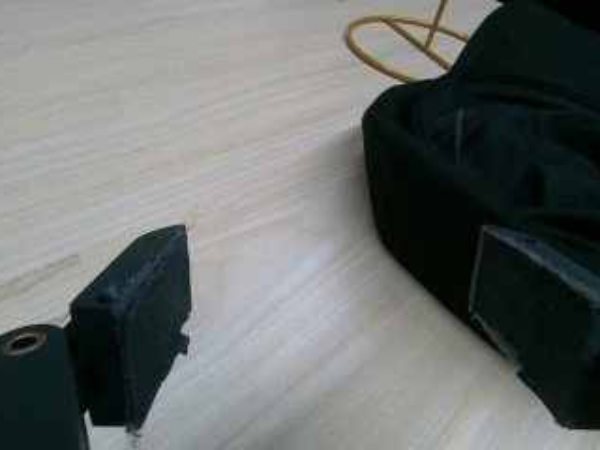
Question: How far does pixel (435, 267) lie from the point of view of this shot?
Answer: 190 millimeters

Question: Is the separation between pixel (81, 203) and the camera under 400 millimeters?
Answer: yes

Question: Which is further into the scene, pixel (278, 165) or pixel (437, 36)?
Answer: pixel (437, 36)

Question: Using depth, how far is pixel (263, 57) from pixel (220, 59)?
Answer: 37 millimeters

Question: Of pixel (263, 57) and pixel (85, 229), which sits deeper in the scene?
Answer: pixel (263, 57)

Question: Say the depth of pixel (220, 59).
Answer: 324 millimeters

Question: how far between pixel (85, 229) and pixel (437, 36)
Answer: 413 millimeters

